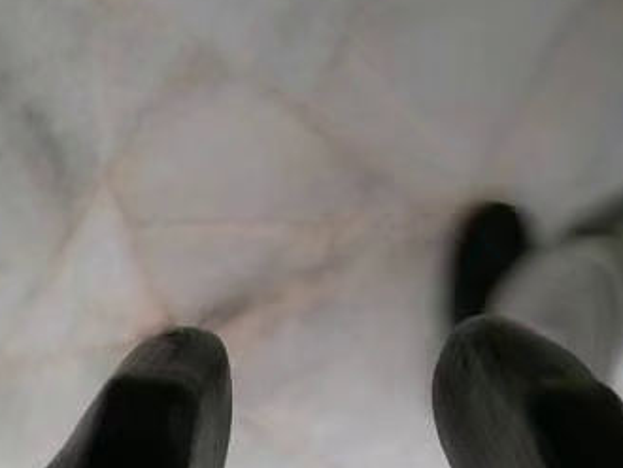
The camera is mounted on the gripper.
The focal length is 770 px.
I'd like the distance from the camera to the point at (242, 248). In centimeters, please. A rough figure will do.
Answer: Approx. 65cm.
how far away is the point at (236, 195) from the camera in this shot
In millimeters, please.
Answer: Approx. 649mm.
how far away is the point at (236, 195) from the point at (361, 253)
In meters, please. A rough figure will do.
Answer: Approx. 0.11m.
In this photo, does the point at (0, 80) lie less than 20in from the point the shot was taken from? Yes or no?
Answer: No.
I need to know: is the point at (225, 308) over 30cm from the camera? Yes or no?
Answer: Yes.
